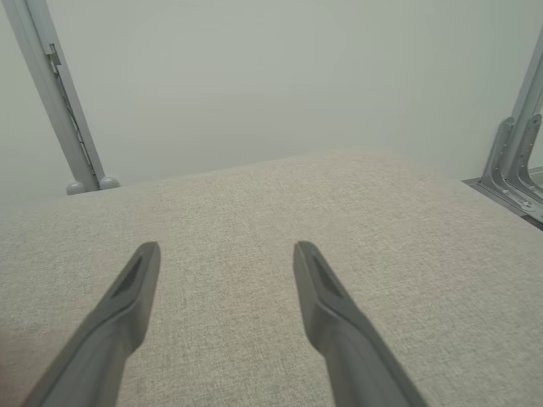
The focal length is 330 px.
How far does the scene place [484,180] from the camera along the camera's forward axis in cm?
95.9

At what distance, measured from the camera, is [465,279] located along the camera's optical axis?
0.243m

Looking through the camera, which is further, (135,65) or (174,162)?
(174,162)

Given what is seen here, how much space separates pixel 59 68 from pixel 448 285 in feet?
2.167

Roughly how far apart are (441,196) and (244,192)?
0.621ft

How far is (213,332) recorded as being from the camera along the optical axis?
0.196 meters

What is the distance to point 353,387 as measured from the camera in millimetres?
68

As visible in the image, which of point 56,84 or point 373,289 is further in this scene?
point 56,84

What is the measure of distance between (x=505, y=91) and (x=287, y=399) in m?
0.916

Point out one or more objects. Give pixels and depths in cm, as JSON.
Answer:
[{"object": "plain pale wall", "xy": [296, 54], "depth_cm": 66.3}, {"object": "slanted post", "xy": [43, 66], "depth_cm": 54.6}]

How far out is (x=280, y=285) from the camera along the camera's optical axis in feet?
0.758

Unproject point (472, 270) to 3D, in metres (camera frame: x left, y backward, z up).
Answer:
(-0.138, -0.250, -0.047)

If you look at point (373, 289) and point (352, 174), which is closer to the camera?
point (373, 289)

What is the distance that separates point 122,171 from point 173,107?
7.13 inches

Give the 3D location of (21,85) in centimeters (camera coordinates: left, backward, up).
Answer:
(45.4, -54.6, 21.7)

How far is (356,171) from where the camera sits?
39.5 centimetres

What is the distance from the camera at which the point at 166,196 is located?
349mm

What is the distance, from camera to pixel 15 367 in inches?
6.63
